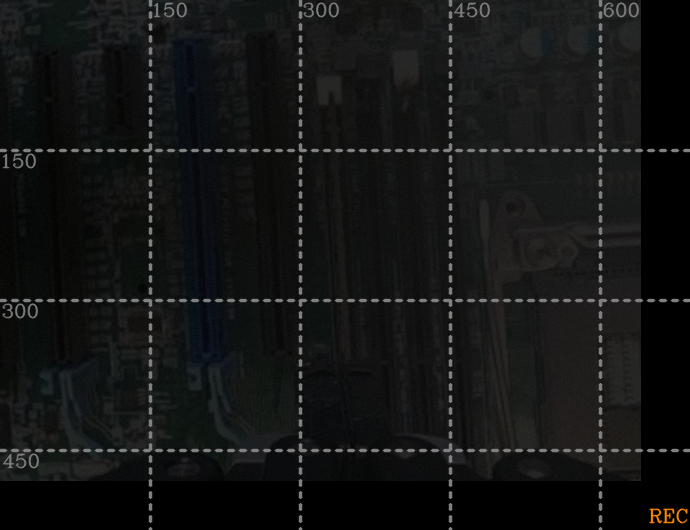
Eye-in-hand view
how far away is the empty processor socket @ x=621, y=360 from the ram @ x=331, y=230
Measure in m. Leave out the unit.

0.087

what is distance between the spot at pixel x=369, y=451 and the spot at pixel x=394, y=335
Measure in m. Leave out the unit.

0.092

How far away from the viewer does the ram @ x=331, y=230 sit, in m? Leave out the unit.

0.212

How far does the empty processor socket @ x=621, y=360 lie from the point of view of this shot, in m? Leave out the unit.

0.214

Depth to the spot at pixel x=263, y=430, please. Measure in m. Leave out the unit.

0.217

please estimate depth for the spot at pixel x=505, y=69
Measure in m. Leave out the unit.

0.211

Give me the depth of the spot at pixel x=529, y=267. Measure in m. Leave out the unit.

0.208

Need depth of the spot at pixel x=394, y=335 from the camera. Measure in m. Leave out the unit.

0.212

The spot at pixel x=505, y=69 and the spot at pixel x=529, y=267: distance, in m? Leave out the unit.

0.056

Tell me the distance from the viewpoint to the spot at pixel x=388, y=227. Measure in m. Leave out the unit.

0.211

